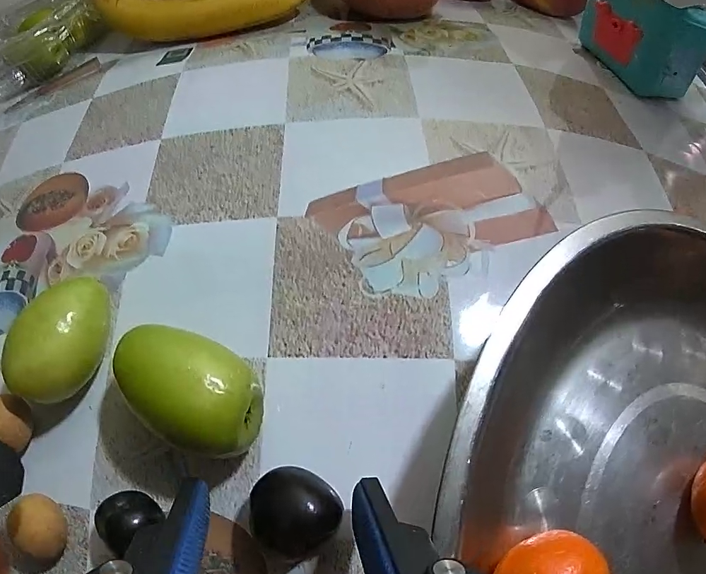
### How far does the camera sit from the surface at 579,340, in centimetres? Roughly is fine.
15

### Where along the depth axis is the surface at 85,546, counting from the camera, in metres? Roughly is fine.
0.12

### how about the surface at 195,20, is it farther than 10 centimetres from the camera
yes

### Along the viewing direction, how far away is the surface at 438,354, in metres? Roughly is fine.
0.15

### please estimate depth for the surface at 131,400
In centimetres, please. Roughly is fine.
12

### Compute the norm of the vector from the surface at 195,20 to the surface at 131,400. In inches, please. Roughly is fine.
10

